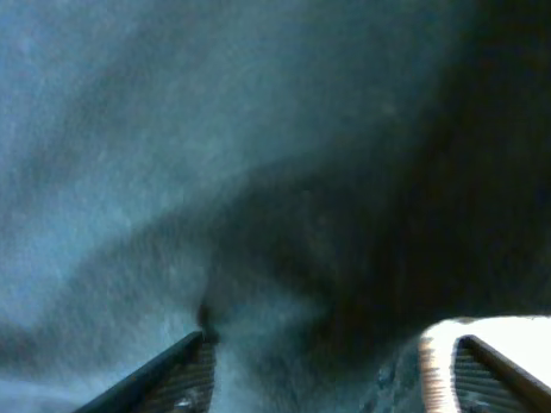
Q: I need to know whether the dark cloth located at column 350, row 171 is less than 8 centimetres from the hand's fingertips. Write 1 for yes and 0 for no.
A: 1
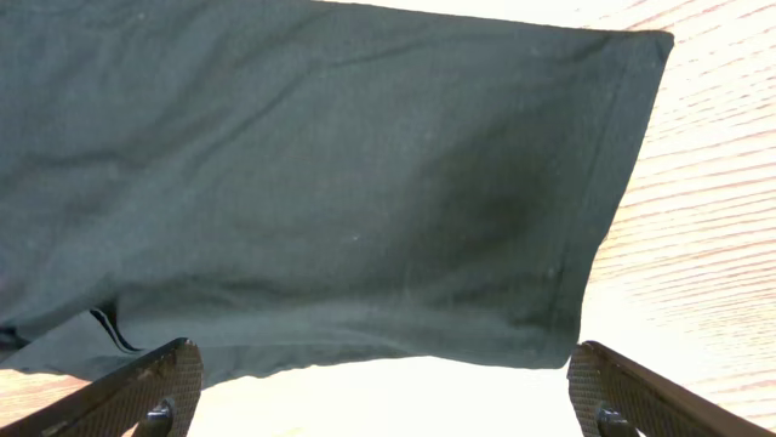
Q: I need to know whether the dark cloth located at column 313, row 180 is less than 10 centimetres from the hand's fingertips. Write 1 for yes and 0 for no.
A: 0
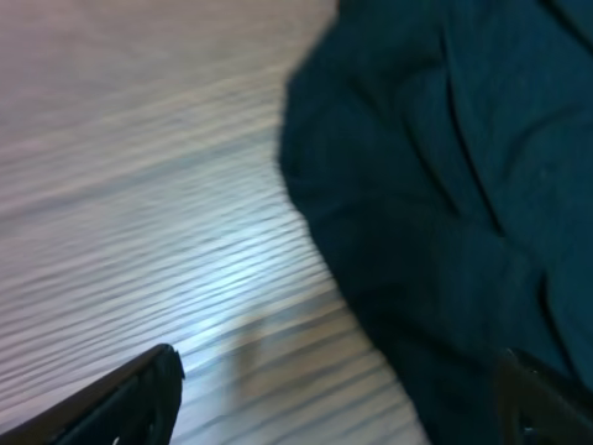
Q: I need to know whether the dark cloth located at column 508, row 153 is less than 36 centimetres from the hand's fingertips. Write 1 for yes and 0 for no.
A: 1
